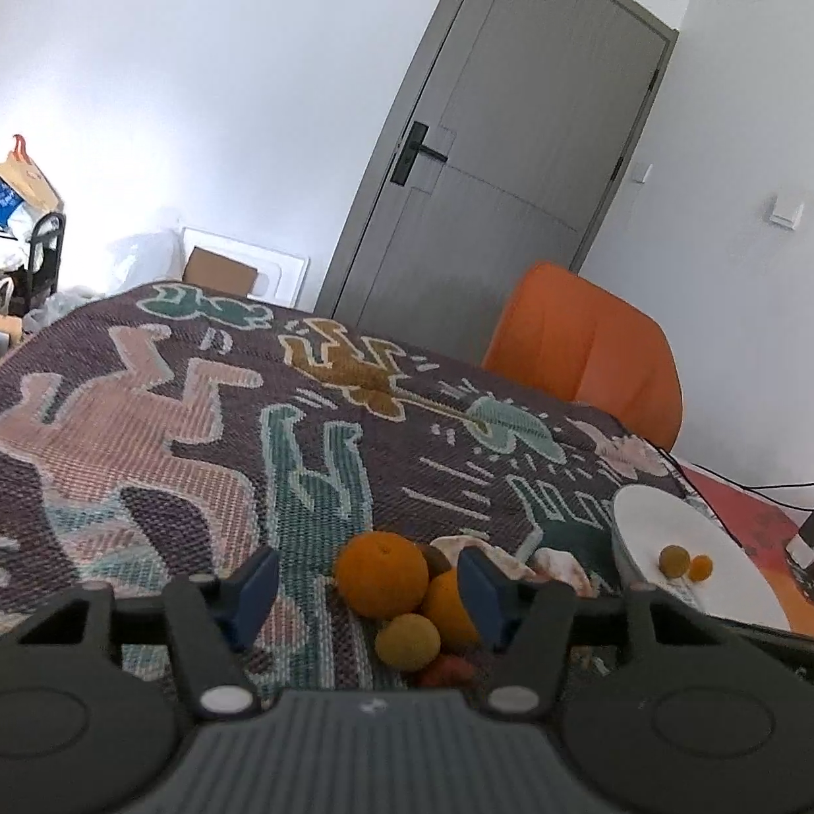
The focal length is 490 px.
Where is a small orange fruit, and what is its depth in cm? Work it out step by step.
Pixel: (382, 572)
Opposite edges: (334, 575), (428, 575)
Apparent size = 428 − 334 = 94 px
Real size ≈ 4.2 cm
Distance from the camera = focal length × real size ÷ apparent size = 490 × 4.2 ÷ 94 = 21.9 cm
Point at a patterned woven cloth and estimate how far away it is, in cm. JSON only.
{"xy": [173, 430], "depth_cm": 27.4}
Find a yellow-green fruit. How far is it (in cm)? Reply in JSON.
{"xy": [408, 644], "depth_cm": 18.8}
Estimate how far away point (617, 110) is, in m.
1.364
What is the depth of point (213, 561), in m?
0.210
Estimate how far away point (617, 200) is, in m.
1.519
